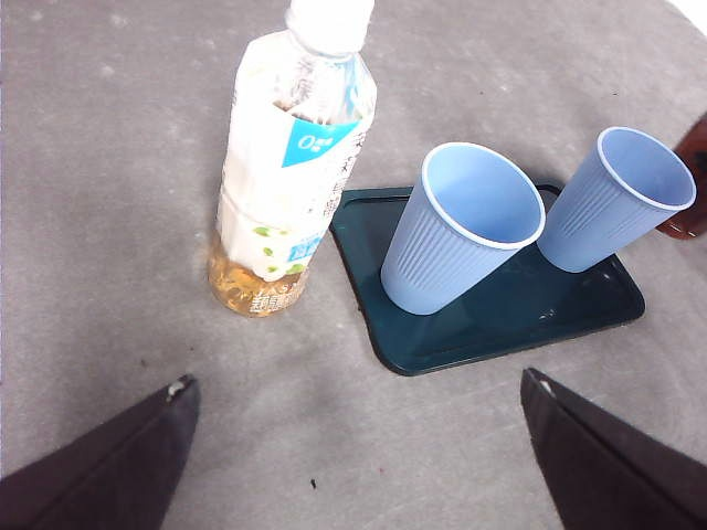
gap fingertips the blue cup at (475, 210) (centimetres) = 25.0
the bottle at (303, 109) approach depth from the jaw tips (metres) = 0.106
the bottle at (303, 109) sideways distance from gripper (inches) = left: 1.0
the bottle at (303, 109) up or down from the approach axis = up
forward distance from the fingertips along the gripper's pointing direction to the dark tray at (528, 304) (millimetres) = 268
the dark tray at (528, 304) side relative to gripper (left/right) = right
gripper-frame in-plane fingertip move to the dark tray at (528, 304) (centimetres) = right: 13.5 and down: 10.2
